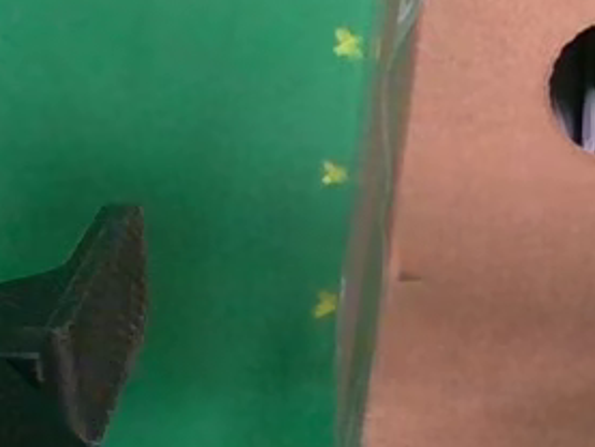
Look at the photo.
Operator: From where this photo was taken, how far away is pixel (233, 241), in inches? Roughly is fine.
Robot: Estimated at 14 in.
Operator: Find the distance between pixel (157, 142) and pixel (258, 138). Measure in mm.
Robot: Somewhere around 39 mm.
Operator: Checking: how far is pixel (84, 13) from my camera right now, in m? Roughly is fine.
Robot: 0.37 m from the camera.
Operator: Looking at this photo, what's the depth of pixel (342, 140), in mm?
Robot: 359 mm.
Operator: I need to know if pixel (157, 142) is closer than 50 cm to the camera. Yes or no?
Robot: yes
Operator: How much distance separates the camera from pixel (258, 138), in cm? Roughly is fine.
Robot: Around 36 cm.
